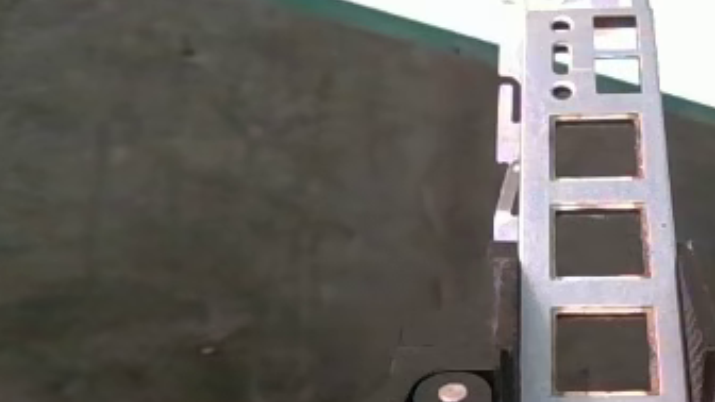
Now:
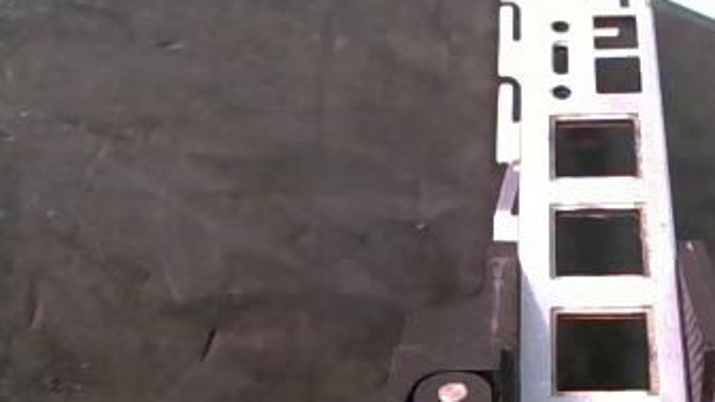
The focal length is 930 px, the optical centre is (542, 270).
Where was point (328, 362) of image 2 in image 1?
out of view
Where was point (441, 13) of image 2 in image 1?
[236, 105]
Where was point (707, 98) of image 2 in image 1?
hidden
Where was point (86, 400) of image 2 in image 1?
out of view
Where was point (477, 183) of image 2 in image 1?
[274, 293]
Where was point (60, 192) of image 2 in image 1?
out of view
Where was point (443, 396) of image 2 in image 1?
on the gripper
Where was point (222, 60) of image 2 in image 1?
out of view
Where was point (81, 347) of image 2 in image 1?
out of view
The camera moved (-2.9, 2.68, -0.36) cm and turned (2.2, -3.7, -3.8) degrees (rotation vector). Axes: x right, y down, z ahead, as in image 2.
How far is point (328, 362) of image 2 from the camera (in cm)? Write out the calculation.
In image 1: out of view, so can't triangulate
Estimated depth ≈ 15.6 cm
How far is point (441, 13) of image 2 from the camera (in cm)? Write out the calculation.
In image 1: (236, 105)
Lens distortion: small
With the camera's turn undone = (236, 105) rotated by (-2.2, 3.7, 3.8) degrees = (313, 127)
Parallax in x = 313 - 441 = -128 px
Pixels from centre = 313 - 542 = -229 px
Depth = (focal length · move right - pixels from centre · move ahead) / parallax = (930 · (-2.9) - (-229) · (-0.36)) / (-128) = (-2697 - 82.44) / (-128) = -2779.44 / (-128) = 21.7 cm
